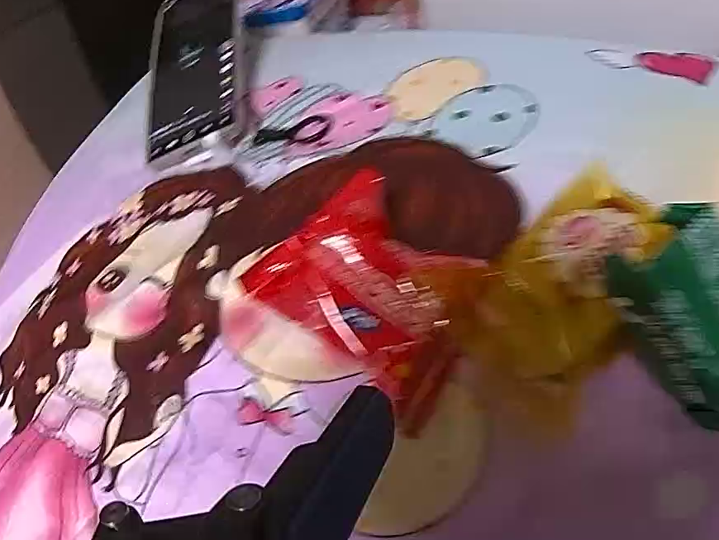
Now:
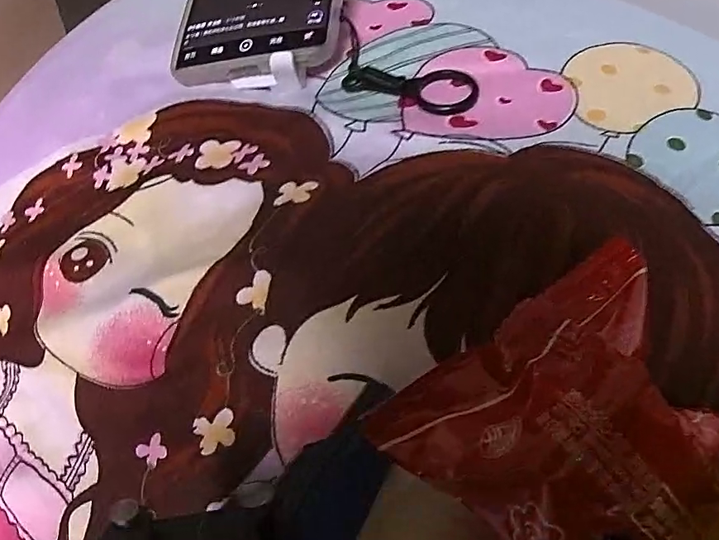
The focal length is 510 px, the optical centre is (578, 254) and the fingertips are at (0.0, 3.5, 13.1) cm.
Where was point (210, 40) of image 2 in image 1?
[166, 138]
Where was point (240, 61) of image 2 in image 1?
[188, 146]
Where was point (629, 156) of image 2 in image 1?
[426, 132]
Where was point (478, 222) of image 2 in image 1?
[330, 192]
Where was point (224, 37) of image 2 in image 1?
[174, 134]
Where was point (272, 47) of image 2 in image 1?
[204, 132]
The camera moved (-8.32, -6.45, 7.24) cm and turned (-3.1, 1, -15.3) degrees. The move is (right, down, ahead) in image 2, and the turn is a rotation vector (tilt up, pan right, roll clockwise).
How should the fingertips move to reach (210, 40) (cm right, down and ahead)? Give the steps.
In image 1: (166, 138)
Lens distortion: too large to triangulate
Depth ≈ 15.6 cm
Right of the camera ≈ -15.3 cm
Down from the camera ≈ -8.9 cm
Offset = (right, down, depth) − fingertips = (-15.3, -8.9, 15.6) − (0.0, 3.5, 13.1) = (-15.3, -12.4, 2.5) cm
Between the fingers? no
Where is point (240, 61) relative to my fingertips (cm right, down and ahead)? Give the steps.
In image 1: (188, 146)
Lens distortion: too large to triangulate
Depth ≈ 15.9 cm
Right of the camera ≈ -13.5 cm
Down from the camera ≈ -7.7 cm
Offset = (right, down, depth) − fingertips = (-13.5, -7.7, 15.9) − (0.0, 3.5, 13.1) = (-13.5, -11.2, 2.8) cm
Between the fingers? no
